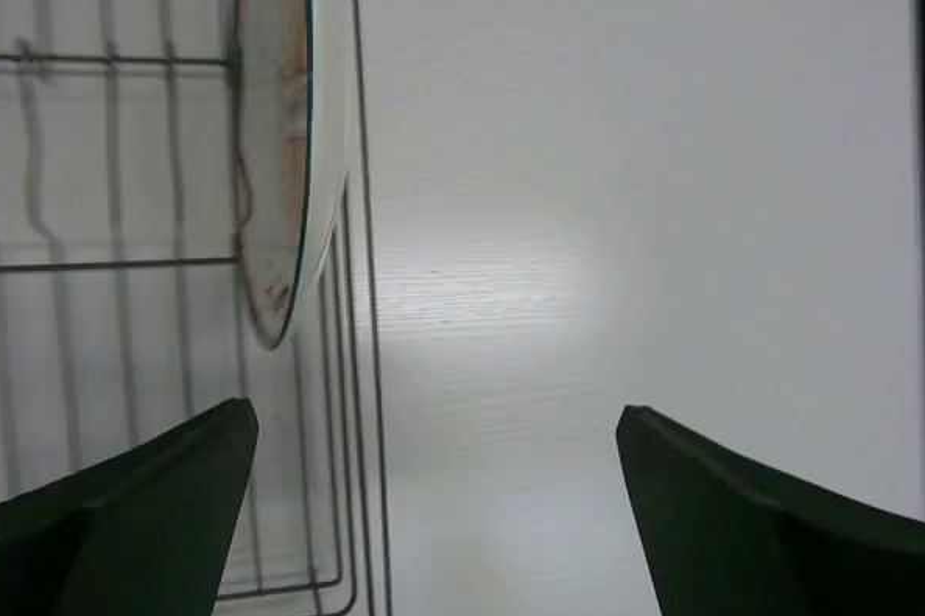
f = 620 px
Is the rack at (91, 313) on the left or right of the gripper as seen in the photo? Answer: left
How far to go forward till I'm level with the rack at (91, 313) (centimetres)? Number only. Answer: 14.9
